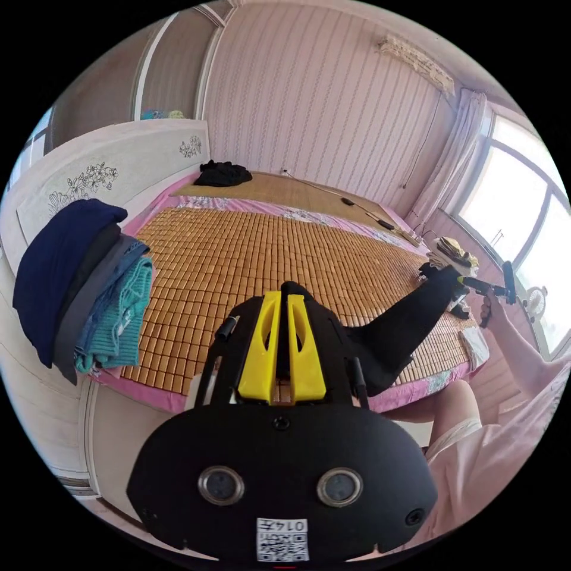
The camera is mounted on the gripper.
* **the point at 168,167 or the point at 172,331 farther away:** the point at 168,167
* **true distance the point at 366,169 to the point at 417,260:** 141.9 cm
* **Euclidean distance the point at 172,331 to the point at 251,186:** 134.4 cm
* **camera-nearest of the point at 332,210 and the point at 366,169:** the point at 332,210
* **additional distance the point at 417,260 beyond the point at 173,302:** 62.4 cm
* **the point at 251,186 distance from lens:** 127.5 cm
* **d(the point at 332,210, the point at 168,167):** 137.6 cm
